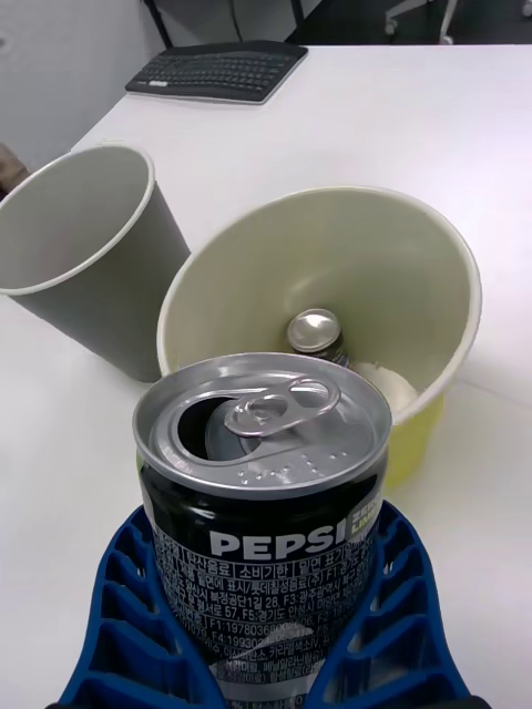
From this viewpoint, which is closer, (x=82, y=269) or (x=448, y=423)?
(x=82, y=269)

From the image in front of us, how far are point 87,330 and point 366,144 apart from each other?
51.8cm

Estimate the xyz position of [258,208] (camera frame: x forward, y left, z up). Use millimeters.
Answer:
(336, 2, 115)

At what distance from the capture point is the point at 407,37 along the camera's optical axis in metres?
2.125

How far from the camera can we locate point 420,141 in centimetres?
64.6

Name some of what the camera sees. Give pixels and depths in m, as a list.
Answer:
- green bin [333, 299]: 0.411 m

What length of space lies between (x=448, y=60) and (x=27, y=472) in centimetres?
90.9

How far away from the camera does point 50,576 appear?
0.467 metres

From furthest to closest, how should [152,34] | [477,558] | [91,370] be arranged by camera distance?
[152,34] → [91,370] → [477,558]

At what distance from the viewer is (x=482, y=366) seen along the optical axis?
1.480ft

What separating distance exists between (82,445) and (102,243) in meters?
0.260

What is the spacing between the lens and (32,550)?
0.490 metres

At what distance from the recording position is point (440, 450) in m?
0.424

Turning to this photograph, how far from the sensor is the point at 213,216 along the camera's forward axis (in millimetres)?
707

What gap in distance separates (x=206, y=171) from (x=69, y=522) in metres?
0.605

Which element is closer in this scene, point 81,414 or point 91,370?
point 81,414

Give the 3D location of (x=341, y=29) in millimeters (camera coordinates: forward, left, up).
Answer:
(2353, -441, 1799)

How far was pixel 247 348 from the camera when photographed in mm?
403
